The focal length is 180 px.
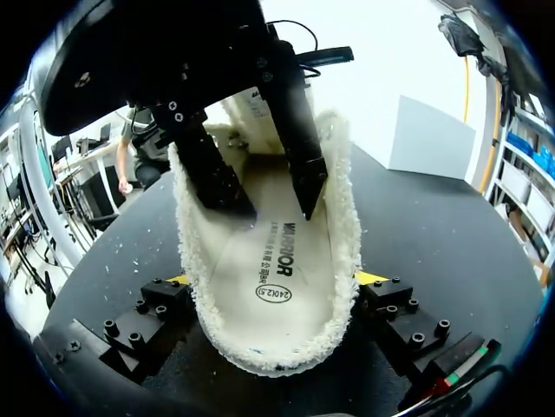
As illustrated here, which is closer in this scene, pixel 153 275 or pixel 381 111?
pixel 153 275

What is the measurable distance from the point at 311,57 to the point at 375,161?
31.6cm

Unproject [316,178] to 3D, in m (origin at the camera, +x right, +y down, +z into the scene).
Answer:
(0.022, -0.016, 0.102)

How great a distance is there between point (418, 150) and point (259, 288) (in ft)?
1.183

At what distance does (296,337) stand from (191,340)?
0.065m

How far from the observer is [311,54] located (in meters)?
0.062

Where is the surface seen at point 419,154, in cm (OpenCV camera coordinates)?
(27.2, -10.1, 26.7)

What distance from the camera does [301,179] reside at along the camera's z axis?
0.102 meters

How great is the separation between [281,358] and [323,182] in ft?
0.305

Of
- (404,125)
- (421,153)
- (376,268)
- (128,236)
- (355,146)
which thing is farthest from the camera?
(355,146)

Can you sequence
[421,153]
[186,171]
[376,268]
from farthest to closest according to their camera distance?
[421,153] → [376,268] → [186,171]

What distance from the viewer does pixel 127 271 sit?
4.32 inches

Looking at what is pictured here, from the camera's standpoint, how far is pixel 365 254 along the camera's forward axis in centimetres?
13.4

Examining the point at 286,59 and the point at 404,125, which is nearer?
the point at 286,59

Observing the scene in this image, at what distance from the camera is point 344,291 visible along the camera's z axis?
6.5 cm

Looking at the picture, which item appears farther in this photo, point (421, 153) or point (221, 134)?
point (421, 153)

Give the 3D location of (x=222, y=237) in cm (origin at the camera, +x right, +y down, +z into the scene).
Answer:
(-3.5, 1.9, 10.9)

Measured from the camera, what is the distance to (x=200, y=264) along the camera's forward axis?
2.98 inches

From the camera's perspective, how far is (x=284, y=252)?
0.106 m

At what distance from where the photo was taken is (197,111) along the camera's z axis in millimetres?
77

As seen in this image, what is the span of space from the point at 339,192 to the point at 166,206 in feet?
0.653

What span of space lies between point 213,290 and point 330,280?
5.9 cm

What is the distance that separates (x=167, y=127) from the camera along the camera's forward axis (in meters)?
0.077
